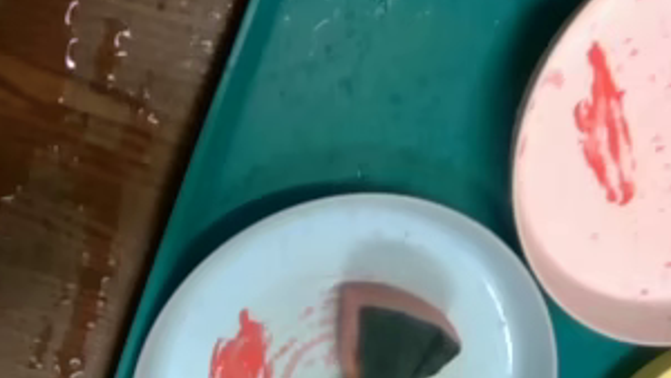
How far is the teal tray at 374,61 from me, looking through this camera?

11.8 inches

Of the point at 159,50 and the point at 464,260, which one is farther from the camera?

the point at 464,260

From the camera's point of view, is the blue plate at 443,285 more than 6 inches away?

yes

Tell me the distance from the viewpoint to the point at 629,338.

13.5 inches

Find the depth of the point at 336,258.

12.3 inches

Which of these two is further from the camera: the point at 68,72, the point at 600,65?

the point at 600,65

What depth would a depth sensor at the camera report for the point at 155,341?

11.4 inches

